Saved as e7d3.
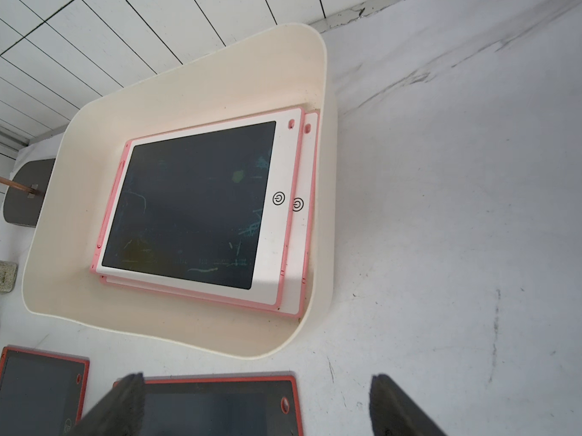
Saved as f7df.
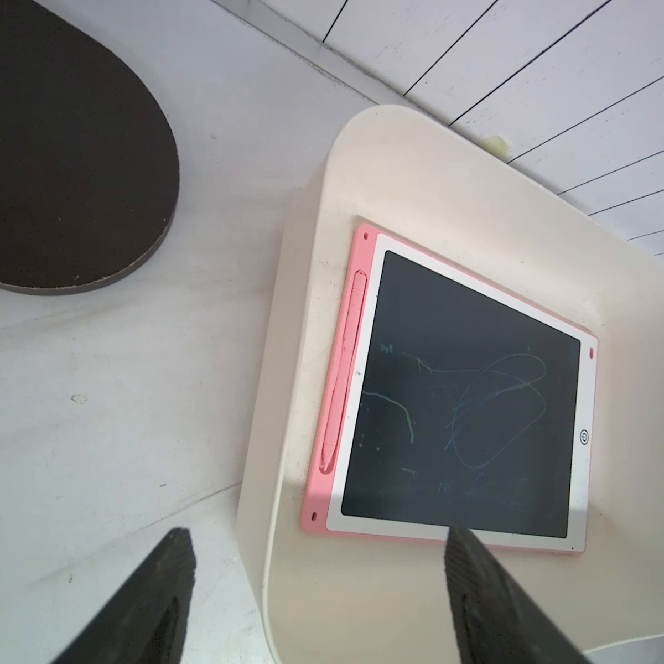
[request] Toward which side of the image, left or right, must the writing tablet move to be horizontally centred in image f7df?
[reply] Left
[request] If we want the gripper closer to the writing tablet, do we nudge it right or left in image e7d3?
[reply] Left
